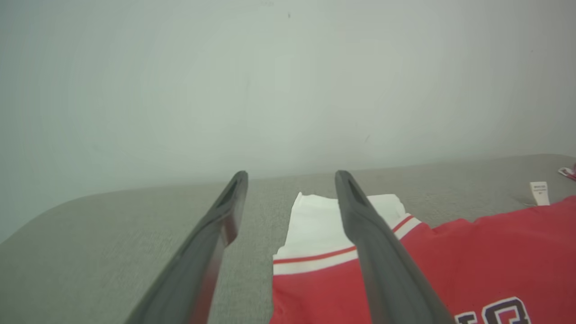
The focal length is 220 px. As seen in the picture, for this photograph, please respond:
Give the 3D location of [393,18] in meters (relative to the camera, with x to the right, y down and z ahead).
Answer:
(0.204, -0.298, 0.413)

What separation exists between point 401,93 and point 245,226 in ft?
1.480

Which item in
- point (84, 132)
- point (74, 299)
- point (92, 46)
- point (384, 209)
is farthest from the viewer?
point (84, 132)

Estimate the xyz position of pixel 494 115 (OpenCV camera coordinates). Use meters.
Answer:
(0.537, -0.147, 0.546)

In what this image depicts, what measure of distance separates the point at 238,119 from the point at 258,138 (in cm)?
6.0

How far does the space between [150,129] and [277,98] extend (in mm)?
271

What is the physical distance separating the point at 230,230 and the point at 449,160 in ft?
2.277

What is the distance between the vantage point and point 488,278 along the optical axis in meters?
0.189

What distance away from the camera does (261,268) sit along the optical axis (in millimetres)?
209

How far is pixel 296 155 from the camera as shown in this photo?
1.716 feet

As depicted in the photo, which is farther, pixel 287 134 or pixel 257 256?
pixel 287 134

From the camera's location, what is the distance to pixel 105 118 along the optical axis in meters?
0.421

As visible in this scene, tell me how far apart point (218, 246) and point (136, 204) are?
311mm

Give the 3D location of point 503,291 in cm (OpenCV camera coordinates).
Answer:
(18.8, 10.5, 17.9)

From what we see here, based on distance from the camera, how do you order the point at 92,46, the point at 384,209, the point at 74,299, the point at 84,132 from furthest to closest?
the point at 84,132
the point at 92,46
the point at 384,209
the point at 74,299

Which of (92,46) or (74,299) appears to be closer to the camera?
(74,299)

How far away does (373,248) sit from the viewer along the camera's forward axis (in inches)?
2.81

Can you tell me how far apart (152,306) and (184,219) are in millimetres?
248

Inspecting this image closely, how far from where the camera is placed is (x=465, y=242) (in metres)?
0.215

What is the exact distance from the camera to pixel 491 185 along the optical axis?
32.9 centimetres

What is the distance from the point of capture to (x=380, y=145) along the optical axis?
1.776 feet

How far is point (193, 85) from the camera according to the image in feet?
1.379

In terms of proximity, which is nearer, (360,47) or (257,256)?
(257,256)
